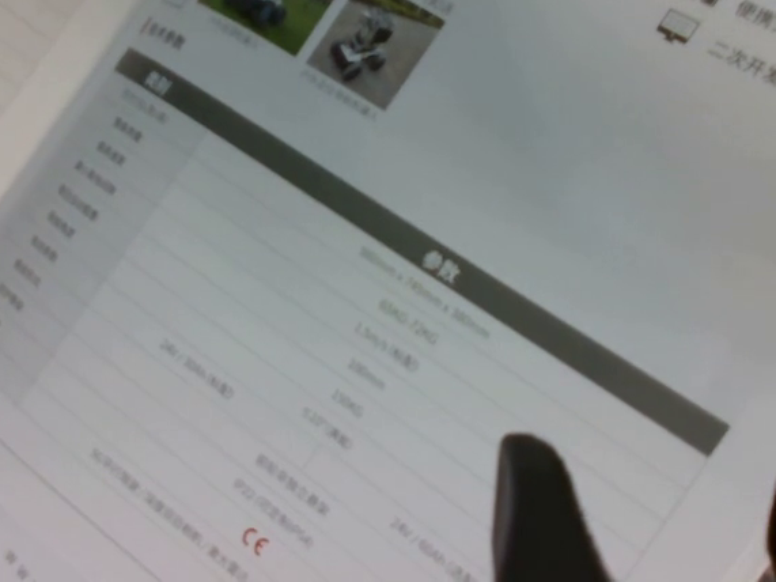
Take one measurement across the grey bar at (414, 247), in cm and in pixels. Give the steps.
Real span ≈ 17.9 cm
Edge pixels: (120, 61), (719, 441)
Apparent span = sqrt((719 - 120)^2 + (441 - 61)^2) = 709 px
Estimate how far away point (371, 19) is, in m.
0.211
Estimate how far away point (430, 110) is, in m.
0.201
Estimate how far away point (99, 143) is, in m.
0.230
